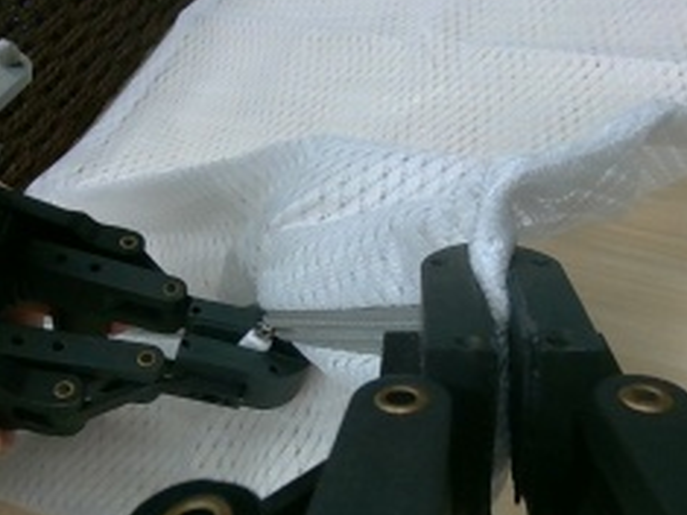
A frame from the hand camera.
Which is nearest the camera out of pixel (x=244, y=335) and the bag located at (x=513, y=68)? pixel (x=244, y=335)
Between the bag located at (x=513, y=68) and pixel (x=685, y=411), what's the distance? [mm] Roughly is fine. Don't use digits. two hundred fifty millimetres
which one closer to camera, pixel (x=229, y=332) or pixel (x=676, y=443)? pixel (x=676, y=443)
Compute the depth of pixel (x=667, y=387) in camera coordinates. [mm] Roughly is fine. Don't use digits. sixty-eight millimetres
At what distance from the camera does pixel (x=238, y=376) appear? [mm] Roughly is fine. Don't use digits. one hundred ninety-nine millimetres
